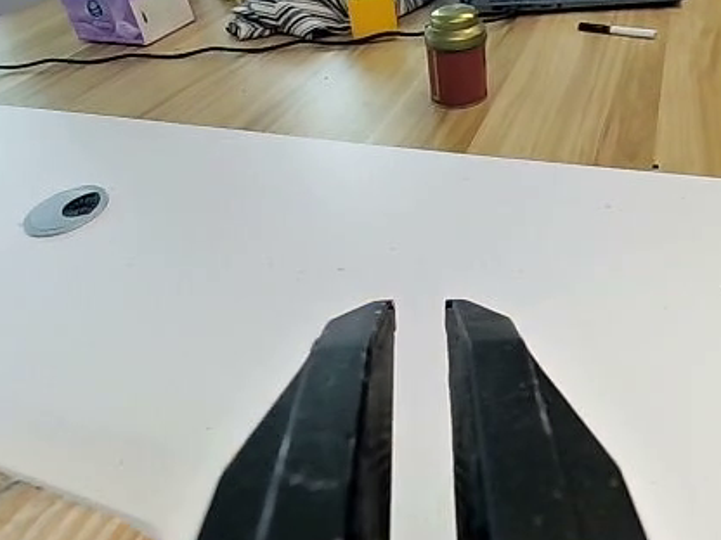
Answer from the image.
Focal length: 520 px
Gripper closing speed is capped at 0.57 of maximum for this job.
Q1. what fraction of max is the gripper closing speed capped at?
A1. 0.57 of maximum

Q2. How much distance lies between the spot at (676, 56) and point (127, 514), point to point?
A2. It comes to 54.9 centimeters.

Q3. How far is the spot at (676, 56) from where the picture was taken?
A3. About 47.3 centimeters from the camera.

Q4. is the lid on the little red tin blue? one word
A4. Gold

Q5. distance from camera to the small tin at (456, 52)?
A5. Depth: 44.2 centimeters.

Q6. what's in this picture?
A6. A dark gripper reaches over a white tabletop, with a wood-grain surface behind it holding a small tin, a marker, a black-and-white striped cloth, a purple and white box and a black cable.

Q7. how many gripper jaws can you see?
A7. There are two gripper jaws in view.

Q8. I'd like the distance from the camera to point (682, 321).
A8. 24.7 centimeters from the camera.

